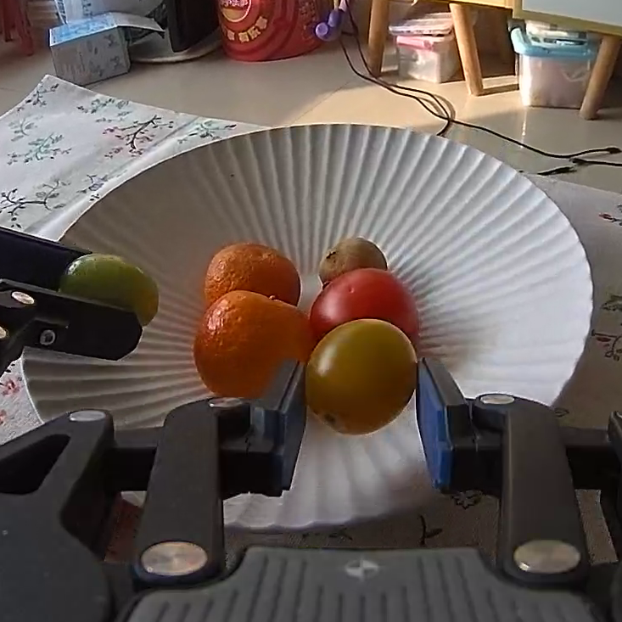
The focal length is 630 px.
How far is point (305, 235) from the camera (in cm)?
28.0
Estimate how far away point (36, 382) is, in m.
0.181
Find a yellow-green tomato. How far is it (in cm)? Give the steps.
Pixel: (361, 368)
Endpoints: (361, 320), (361, 434)
Span in the image = 434 - 320 = 114 px
Physical span ≈ 2.7 cm
Depth = focal length * physical span / span in the image = 630 * 2.7 / 114 = 14.9 cm
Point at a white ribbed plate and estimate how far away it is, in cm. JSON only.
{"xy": [493, 268], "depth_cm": 23.9}
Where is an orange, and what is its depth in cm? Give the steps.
Pixel: (248, 333)
Endpoints: (200, 375), (295, 305)
Span in the image = sqrt((295 - 200)^2 + (375 - 305)^2) = 118 px
Physical span ≈ 3.9 cm
Depth = focal length * physical span / span in the image = 630 * 3.9 / 118 = 20.8 cm
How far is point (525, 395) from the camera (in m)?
0.175
